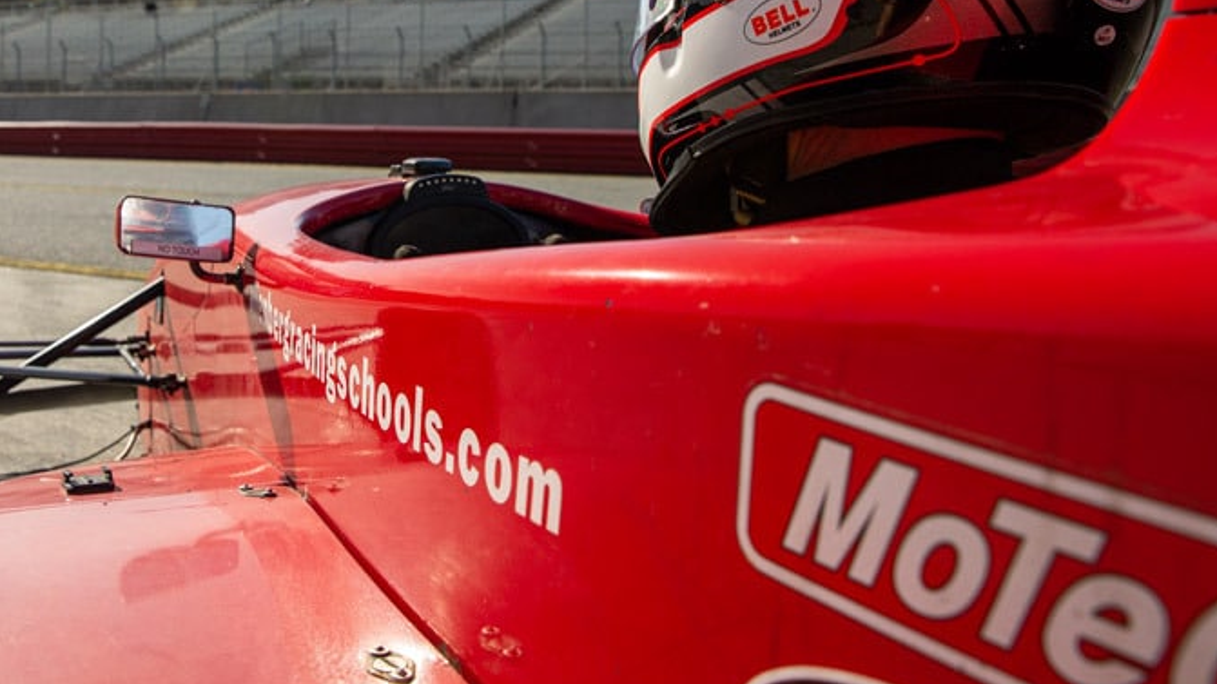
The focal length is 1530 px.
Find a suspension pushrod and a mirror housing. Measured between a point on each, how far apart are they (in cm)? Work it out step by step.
Suspension pushrod: pixel (4, 383), depth ~ 213.3 cm
Mirror housing: pixel (175, 229), depth ~ 178.3 cm
Difference across the image ~ 36.4 cm
Depth difference = 213.3 - 178.3 = 35.0 cm
Straight-line distance = sqrt(difference across the image**2 + depth difference**2) = sqrt(36.4**2 + 35.0**2) = 50.5 cm
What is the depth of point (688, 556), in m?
0.926
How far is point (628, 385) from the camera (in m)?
0.966
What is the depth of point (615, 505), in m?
0.978
